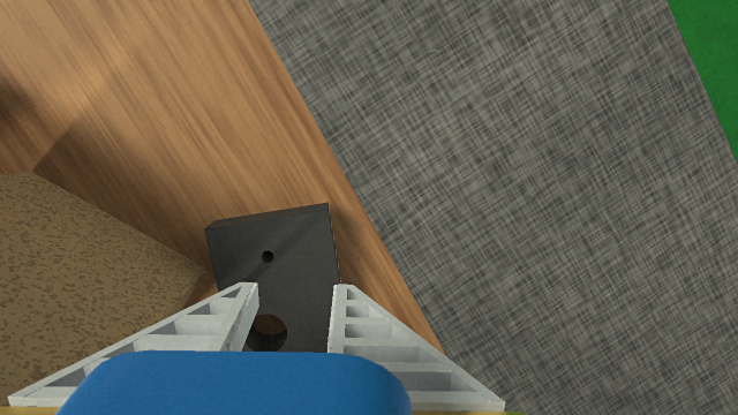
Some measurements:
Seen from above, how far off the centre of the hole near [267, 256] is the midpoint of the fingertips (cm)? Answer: roughly 2.3 centimetres
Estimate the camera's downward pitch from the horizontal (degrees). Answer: roughly 79 deg
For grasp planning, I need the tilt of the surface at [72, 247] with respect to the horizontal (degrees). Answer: roughly 90 deg
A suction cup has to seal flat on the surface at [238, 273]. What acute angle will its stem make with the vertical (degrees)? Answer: roughly 0 deg
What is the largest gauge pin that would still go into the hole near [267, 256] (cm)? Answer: roughly 0.6 centimetres
